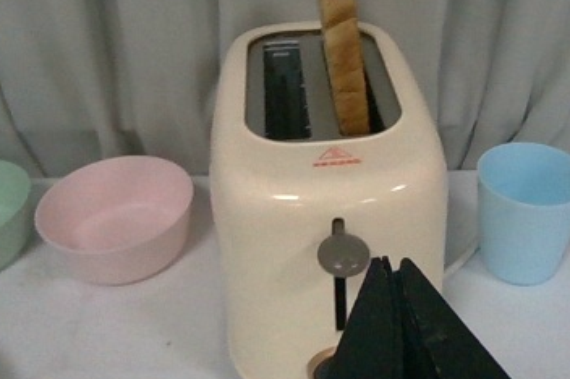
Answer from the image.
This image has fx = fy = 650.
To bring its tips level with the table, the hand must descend 279 mm.
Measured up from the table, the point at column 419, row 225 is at 133 mm.
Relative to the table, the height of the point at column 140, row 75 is 125 mm.
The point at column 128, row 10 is 180 mm above the table.
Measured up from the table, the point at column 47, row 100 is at 99 mm.
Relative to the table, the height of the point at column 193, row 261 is 0 mm.
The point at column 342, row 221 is 148 mm above the table.
